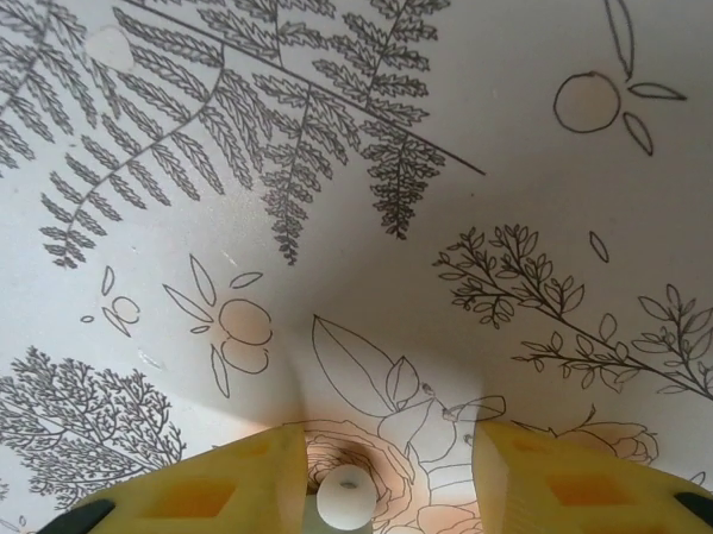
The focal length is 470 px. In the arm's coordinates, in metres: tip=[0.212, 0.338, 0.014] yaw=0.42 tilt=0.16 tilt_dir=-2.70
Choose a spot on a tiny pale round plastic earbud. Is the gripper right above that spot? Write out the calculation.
Tiny pale round plastic earbud: at (339, 497)
Going straight down, the gripper lands at: (391, 437)
Gap right in the picture ≈ -0.012 m
Gap up in the picture ≈ -0.017 m
Picture right, in the arm's axes = (cos(yaw), sin(yaw)) = (cos(0.42), sin(0.42)) = (0.913, 0.408)
Picture up, in the arm's axes = (-sin(yaw), cos(yaw)) = (-0.408, 0.913)
Move = gap right × picture right + gap up × picture up = -0.012 × (0.913, 0.408) + (-0.017) × (-0.408, 0.913) = (-0.004, -0.020) m
New position = tip + move = (0.212, 0.338) + (-0.004, -0.020) = (0.208, 0.318) m
Distance to move = √((-0.004)² + (-0.020)²) = 0.02040 m
Lined up (within 0.02 m)? 0.02040 ≥ 0.02, so no
